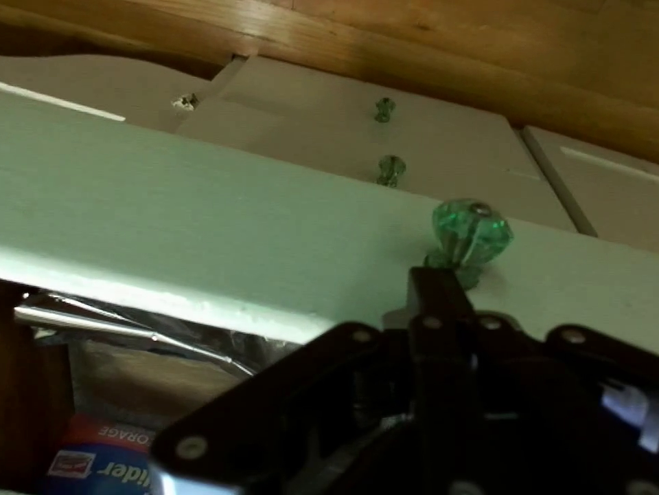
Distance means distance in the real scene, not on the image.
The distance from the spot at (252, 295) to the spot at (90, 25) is 87.3 centimeters.
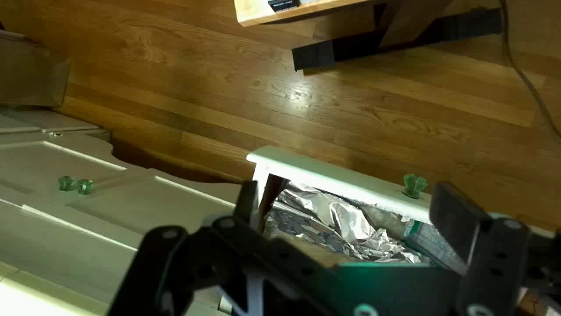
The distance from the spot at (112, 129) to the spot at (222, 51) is 57.6 centimeters.
